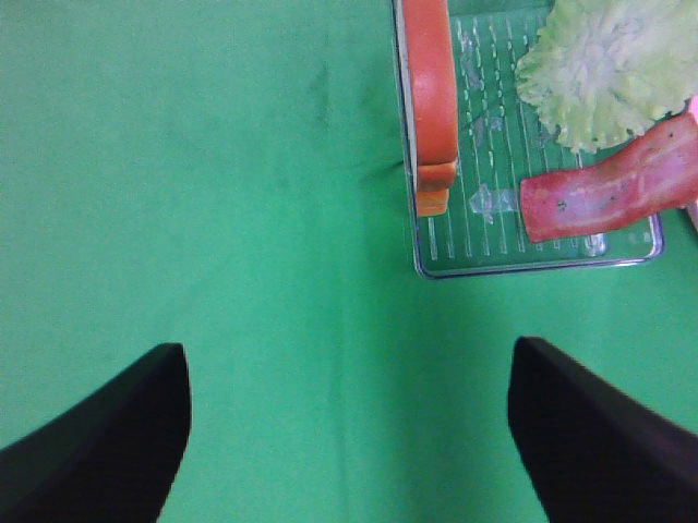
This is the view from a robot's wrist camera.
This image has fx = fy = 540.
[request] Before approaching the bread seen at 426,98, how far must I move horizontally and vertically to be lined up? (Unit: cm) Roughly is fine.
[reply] right 3 / up 5
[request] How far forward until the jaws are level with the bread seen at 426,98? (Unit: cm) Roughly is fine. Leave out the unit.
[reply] 13
